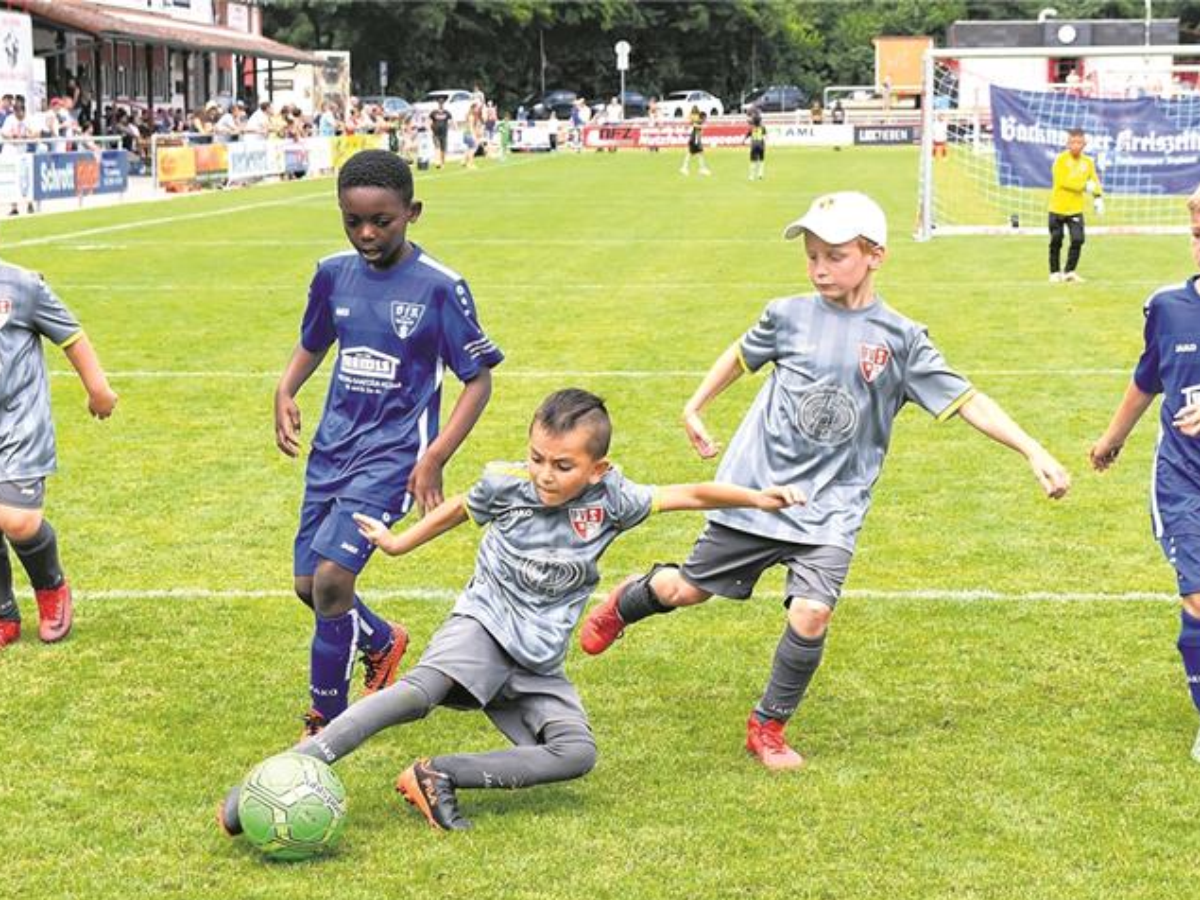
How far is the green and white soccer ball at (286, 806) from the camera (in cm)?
494.5
